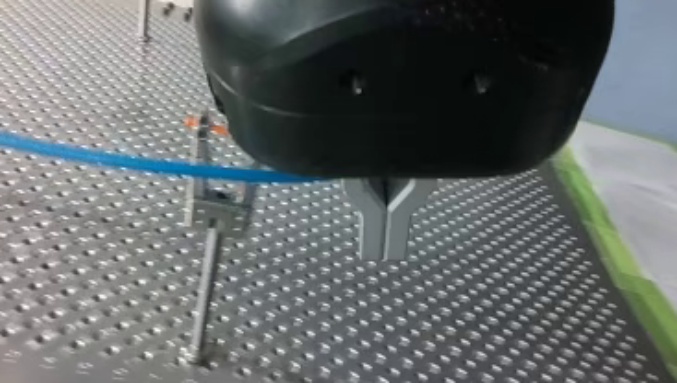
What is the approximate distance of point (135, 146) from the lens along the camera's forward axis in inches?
20.76

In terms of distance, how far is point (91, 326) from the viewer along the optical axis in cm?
34.8

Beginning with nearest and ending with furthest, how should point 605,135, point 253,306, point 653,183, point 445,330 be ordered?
point 253,306, point 445,330, point 653,183, point 605,135

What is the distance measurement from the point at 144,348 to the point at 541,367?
0.286m

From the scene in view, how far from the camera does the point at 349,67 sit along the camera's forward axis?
0.251ft

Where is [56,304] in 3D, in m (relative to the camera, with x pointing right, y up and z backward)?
(-0.180, -0.072, -0.356)

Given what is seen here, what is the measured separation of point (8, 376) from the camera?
12.08 inches

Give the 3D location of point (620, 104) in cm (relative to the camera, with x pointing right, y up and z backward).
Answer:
(48.4, 15.0, -97.1)

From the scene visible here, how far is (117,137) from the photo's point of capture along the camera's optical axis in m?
0.530

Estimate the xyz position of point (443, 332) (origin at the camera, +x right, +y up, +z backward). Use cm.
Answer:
(8.0, -10.8, -42.4)

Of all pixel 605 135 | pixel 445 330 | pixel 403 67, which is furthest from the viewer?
pixel 605 135

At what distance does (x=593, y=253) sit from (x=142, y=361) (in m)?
0.453

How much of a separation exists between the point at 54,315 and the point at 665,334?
0.496 metres

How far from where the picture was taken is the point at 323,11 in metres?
0.073

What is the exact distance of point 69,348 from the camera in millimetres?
332

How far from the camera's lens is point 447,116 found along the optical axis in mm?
84

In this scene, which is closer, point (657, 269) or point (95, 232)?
point (95, 232)

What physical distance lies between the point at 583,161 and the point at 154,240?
602mm

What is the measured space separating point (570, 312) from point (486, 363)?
12.5 cm

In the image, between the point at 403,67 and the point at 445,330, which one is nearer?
the point at 403,67

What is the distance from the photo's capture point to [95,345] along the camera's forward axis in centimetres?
33.8

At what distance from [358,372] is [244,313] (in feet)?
0.292
